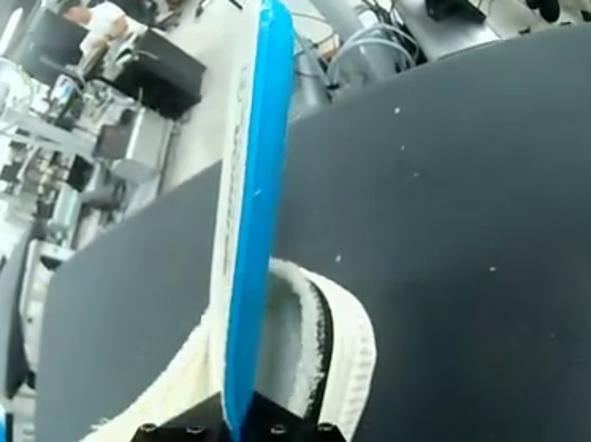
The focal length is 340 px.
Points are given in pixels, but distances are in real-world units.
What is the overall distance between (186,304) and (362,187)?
0.523 ft

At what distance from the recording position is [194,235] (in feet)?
0.901

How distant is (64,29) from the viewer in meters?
1.429

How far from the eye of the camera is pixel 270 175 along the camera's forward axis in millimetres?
79

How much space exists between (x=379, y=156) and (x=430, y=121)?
0.039 meters

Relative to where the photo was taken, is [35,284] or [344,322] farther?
[35,284]

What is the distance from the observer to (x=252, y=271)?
79 mm

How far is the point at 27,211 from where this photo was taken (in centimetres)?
291.5

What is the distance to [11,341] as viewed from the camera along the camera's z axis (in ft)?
2.562

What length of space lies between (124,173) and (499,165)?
198.0 cm

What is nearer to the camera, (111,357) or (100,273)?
(111,357)

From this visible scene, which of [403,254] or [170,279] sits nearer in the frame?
[403,254]

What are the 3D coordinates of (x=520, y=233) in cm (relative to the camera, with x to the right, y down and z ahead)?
(10.8, 0.1, 13.3)

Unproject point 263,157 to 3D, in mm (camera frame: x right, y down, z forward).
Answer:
(-7, -15, 77)

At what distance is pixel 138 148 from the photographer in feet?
5.724

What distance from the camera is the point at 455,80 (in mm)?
183

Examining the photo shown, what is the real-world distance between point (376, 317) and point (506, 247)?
75mm

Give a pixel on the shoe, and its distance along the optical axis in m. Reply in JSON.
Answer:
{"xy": [341, 347], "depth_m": 0.127}

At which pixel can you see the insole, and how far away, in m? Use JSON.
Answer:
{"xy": [251, 205], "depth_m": 0.078}
